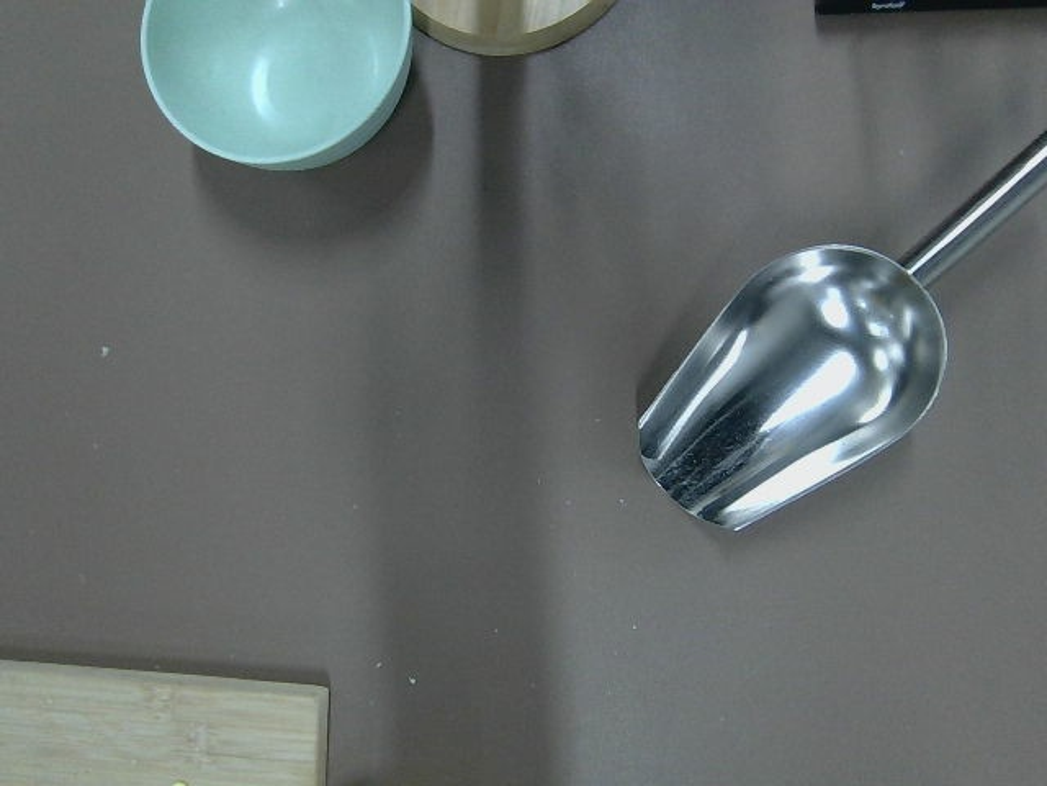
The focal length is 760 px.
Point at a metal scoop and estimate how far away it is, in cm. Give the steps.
Location: (820, 364)
Endpoints: (815, 247), (916, 421)
Apparent span = sqrt((916 - 815)^2 + (421 - 247)^2) = 201 px
Real span ≈ 9.0 cm
Distance = focal length * real span / apparent span = 760 * 9.0 / 201 = 34.0 cm
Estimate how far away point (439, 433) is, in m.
0.397
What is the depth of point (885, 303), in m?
0.341
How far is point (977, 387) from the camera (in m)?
0.369
